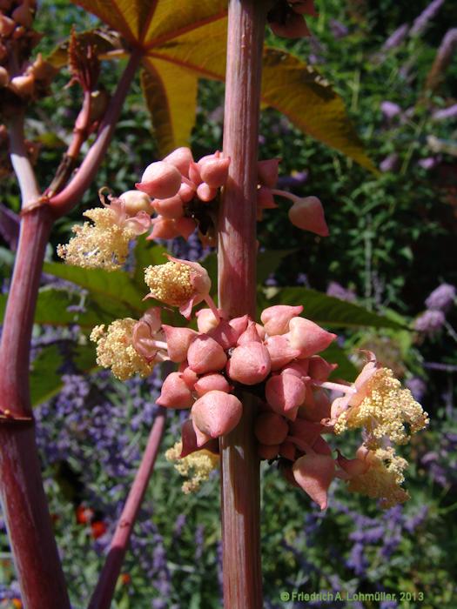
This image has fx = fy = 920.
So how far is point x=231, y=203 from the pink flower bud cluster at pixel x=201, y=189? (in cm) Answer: About 0.8cm, straight-line.
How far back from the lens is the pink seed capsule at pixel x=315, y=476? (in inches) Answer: 7.6in.
